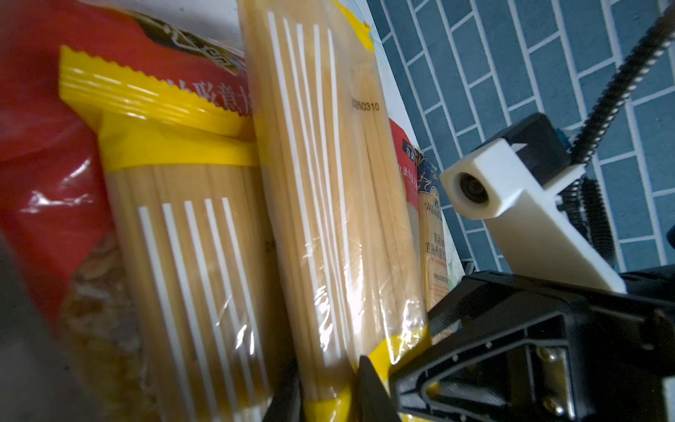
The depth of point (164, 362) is 2.8 inches.
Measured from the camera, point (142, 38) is 3.6 inches away.
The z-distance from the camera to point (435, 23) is 16.4 inches.
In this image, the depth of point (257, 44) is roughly 3.3 inches.
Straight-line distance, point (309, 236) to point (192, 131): 2.2 inches.
